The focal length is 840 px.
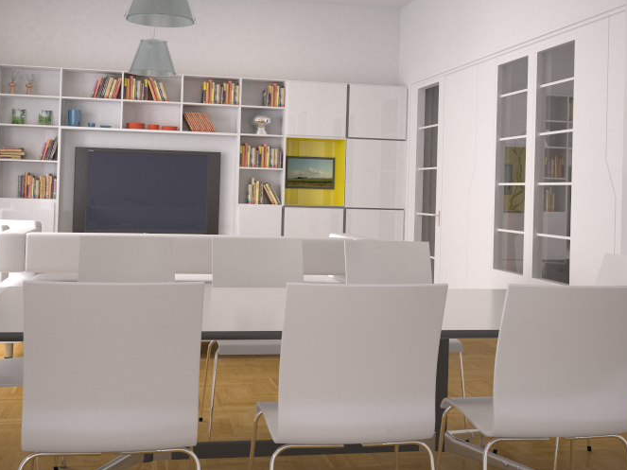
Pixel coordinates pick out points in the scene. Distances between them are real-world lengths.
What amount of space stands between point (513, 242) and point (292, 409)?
5.21 m

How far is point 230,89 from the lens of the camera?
9664mm

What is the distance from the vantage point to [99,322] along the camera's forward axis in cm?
225

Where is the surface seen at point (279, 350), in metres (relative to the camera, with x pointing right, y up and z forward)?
(-0.16, -0.53, 3.90)

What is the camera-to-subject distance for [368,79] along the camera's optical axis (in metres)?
10.3

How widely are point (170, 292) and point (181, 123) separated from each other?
294 inches

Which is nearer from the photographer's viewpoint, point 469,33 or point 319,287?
point 319,287

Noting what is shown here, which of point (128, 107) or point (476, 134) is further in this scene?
point (128, 107)

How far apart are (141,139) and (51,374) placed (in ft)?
25.1

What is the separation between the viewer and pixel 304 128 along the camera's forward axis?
9.77 metres

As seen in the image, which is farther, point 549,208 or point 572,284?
point 549,208

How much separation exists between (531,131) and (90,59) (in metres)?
5.30

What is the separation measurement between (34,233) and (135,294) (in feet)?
12.0

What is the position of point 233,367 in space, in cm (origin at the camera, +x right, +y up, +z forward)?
(-53, -88, 564)

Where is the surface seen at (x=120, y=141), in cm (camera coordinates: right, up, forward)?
(-223, 108, 964)

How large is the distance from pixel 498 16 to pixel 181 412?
6.05m

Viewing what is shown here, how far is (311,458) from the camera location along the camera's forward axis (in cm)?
379

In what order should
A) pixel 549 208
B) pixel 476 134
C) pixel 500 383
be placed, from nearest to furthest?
pixel 500 383 < pixel 549 208 < pixel 476 134

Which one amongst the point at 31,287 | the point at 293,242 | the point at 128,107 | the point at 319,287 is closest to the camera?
the point at 31,287

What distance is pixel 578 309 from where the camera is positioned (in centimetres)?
252

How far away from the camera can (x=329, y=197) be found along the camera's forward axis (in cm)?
1019

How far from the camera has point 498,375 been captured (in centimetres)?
257

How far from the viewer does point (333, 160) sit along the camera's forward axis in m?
10.2
